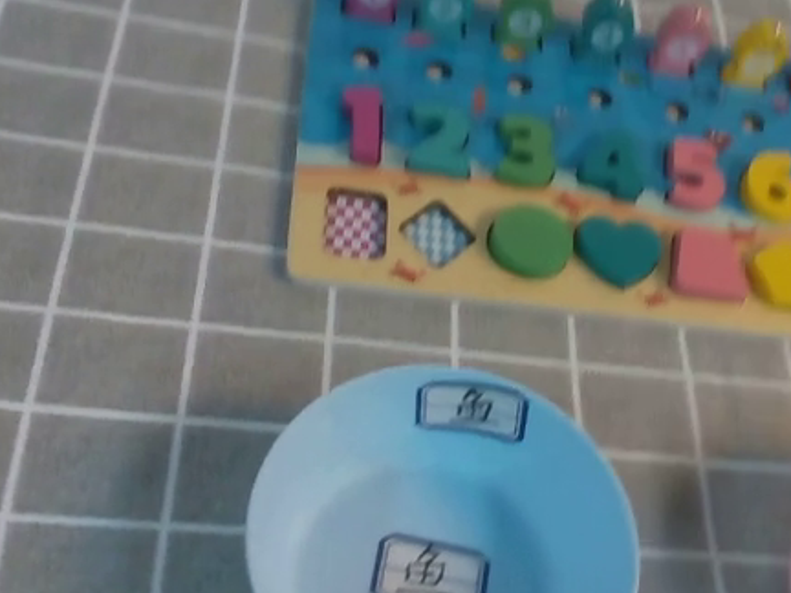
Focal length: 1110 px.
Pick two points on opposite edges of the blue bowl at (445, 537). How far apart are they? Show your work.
Physical span ≈ 12.4 cm
Edge pixels: (248, 551), (636, 551)
Apparent span = 636 - 248 = 388 px
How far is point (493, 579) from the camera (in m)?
0.39
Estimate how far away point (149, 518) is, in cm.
37.4
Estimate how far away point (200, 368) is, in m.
0.41
